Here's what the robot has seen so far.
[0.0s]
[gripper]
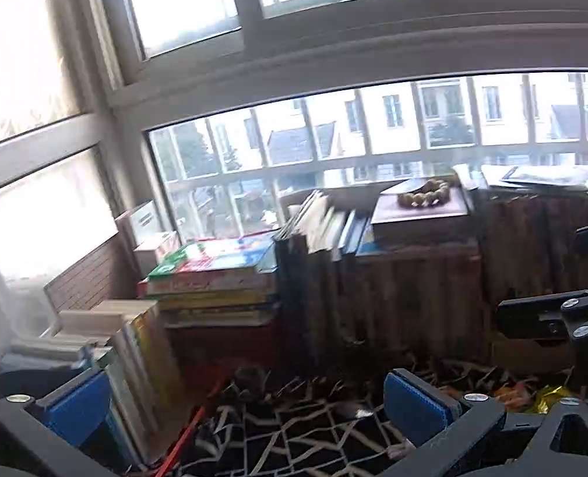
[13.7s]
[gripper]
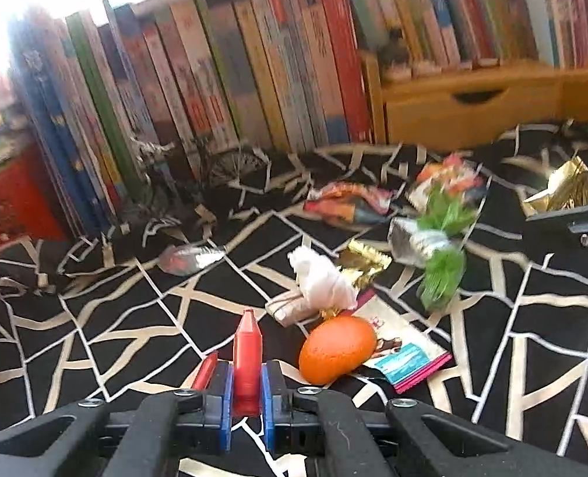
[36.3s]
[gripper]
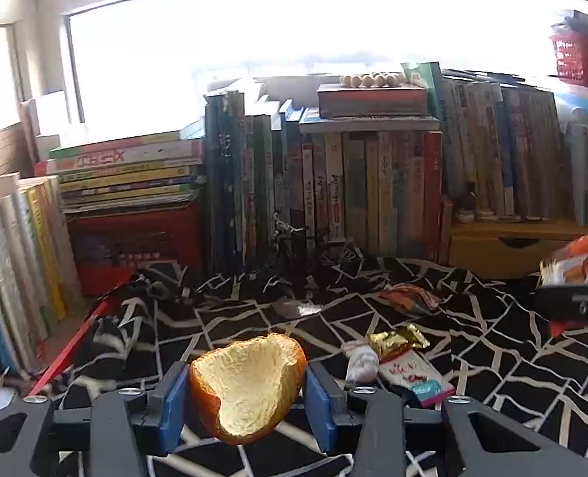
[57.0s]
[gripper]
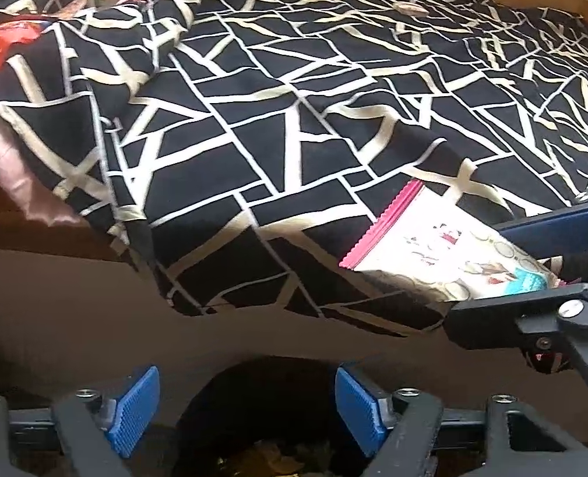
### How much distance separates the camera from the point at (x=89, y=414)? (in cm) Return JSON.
{"estimate_cm": 8.5}

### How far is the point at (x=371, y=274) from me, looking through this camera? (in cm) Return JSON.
{"estimate_cm": 16.0}

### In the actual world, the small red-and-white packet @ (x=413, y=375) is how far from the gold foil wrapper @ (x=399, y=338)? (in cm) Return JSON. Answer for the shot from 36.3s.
{"estimate_cm": 5.3}

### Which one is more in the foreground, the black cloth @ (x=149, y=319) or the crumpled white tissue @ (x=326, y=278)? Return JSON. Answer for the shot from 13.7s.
{"estimate": "crumpled white tissue"}

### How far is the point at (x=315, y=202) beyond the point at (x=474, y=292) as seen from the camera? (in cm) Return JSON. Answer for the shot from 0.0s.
{"estimate_cm": 17.3}

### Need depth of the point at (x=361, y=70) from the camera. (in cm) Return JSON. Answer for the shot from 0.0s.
{"estimate_cm": 74.8}

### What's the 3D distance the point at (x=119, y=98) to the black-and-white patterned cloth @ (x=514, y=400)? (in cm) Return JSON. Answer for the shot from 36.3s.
{"estimate_cm": 89.9}

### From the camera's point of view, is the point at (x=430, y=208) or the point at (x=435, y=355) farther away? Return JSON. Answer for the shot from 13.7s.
{"estimate": "point at (x=430, y=208)"}

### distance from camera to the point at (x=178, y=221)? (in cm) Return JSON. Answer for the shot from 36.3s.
{"estimate_cm": 62.2}

